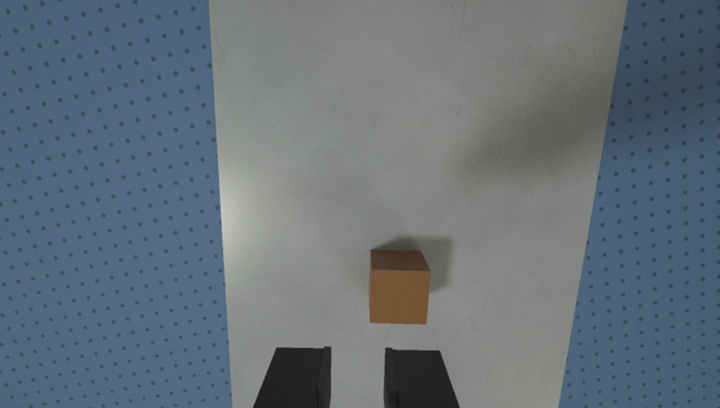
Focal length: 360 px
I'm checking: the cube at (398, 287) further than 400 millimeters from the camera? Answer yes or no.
no
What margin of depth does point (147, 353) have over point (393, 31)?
44 millimeters
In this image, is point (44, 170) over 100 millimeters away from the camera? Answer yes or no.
yes
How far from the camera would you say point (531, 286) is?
224 millimeters
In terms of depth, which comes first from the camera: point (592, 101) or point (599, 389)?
point (592, 101)
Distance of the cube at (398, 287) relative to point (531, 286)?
92 millimeters
